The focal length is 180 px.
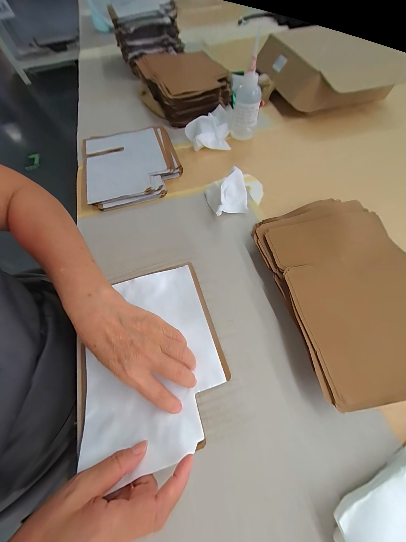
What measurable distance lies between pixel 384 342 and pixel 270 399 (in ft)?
0.548

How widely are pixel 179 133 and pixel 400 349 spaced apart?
2.039 feet

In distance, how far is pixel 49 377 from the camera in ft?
0.826

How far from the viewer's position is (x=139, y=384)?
19.0 centimetres

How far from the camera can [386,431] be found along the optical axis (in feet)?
0.694

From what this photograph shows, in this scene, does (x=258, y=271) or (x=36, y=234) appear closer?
(x=36, y=234)

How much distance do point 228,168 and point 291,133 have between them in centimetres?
21.5

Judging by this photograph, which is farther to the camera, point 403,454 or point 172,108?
point 172,108

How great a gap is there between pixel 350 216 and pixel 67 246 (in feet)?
1.424

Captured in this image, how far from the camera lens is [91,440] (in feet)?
0.657

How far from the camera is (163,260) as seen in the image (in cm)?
32.0

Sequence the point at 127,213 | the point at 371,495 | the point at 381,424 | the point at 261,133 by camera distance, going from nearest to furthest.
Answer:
the point at 371,495, the point at 381,424, the point at 127,213, the point at 261,133

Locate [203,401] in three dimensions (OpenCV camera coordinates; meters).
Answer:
(0.000, 0.171, 0.230)

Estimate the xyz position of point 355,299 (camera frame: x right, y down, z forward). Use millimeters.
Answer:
(219, 41, 251)

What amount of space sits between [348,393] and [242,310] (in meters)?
0.152

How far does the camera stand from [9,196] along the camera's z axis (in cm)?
22.4

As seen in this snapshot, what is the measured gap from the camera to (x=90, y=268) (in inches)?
8.69

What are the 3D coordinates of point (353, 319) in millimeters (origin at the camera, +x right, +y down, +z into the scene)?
(209, 67, 243)

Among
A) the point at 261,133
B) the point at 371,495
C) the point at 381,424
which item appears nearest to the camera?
the point at 371,495

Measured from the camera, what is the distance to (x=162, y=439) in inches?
8.04

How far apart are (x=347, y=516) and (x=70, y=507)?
25.6 centimetres

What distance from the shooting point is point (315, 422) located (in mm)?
217
